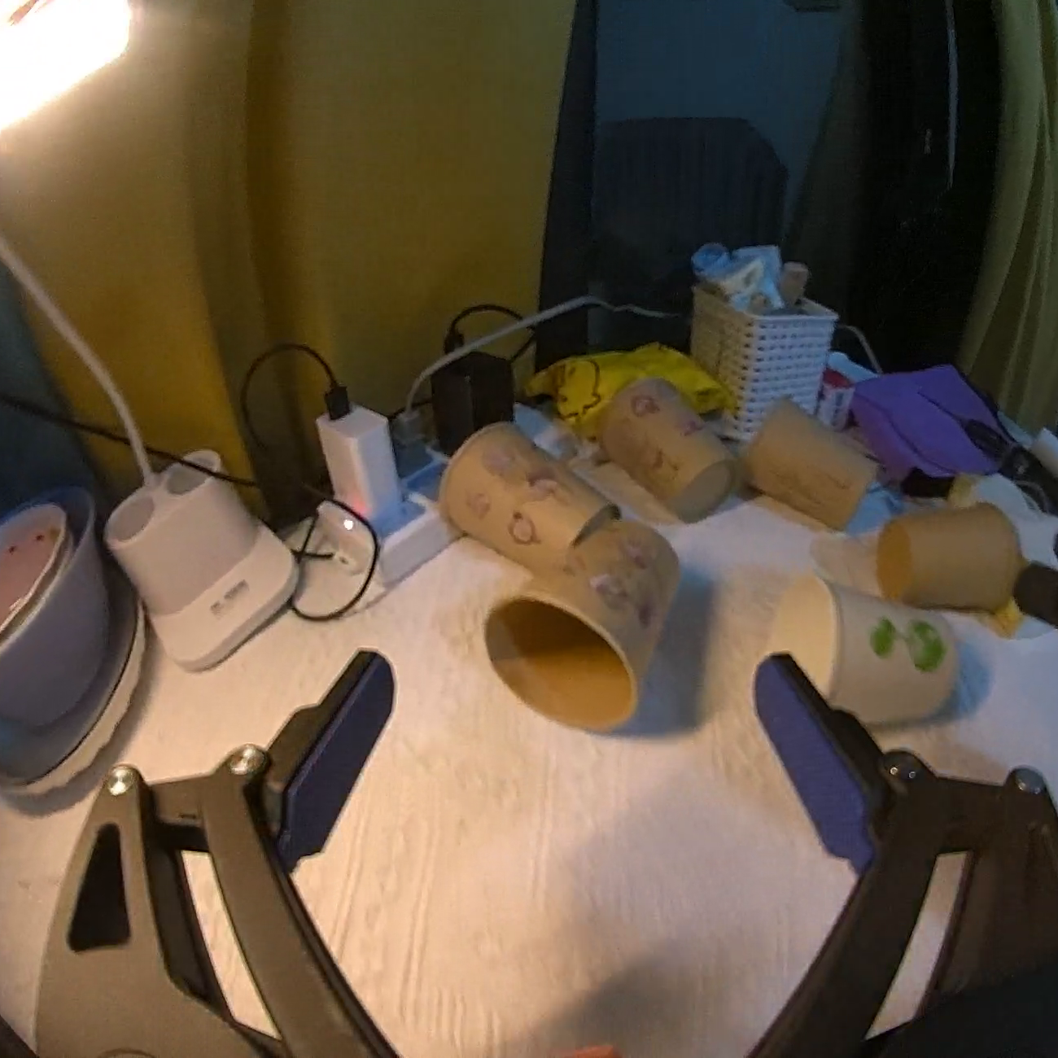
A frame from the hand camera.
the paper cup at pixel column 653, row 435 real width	5.8 cm.
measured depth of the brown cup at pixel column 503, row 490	25.9 cm.
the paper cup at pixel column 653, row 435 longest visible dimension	10.0 cm.
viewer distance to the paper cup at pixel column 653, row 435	30.9 cm.
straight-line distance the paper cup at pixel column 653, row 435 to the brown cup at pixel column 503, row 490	10.8 cm.
